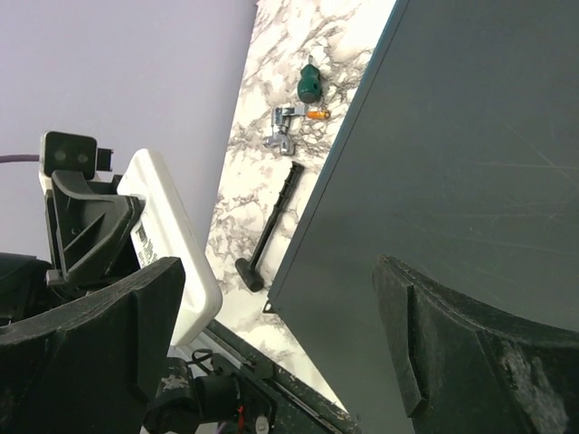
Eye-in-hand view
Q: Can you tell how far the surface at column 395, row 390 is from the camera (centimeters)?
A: 27.7 cm
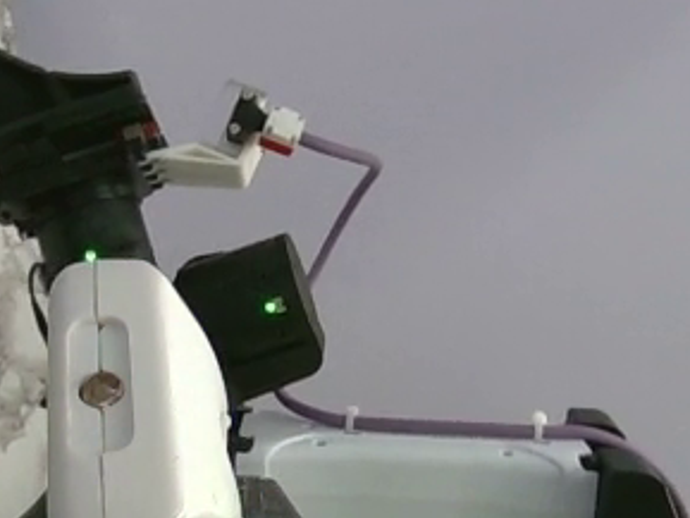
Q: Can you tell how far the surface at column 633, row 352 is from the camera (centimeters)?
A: 78.5 cm
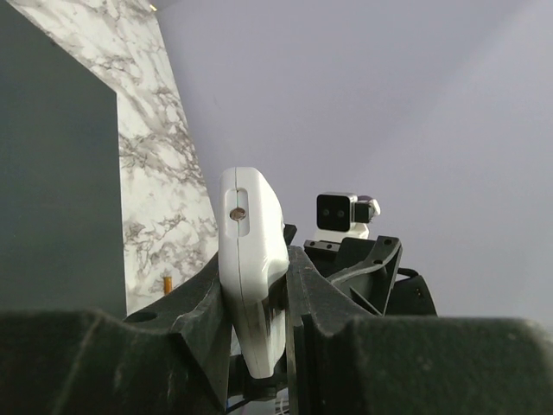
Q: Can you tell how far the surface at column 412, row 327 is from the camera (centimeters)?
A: 3.4 cm
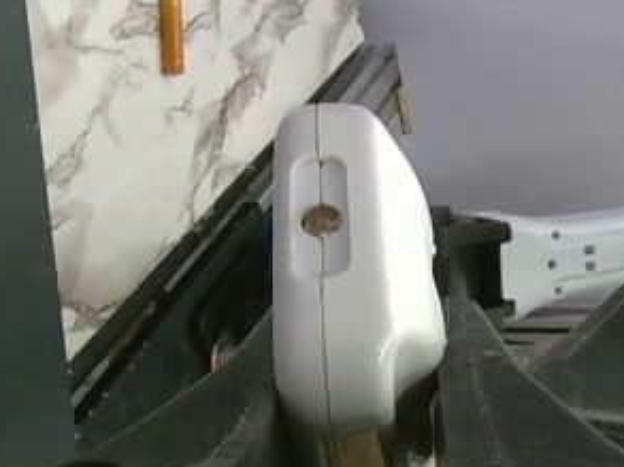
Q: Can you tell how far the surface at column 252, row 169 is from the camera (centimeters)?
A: 54.0 cm
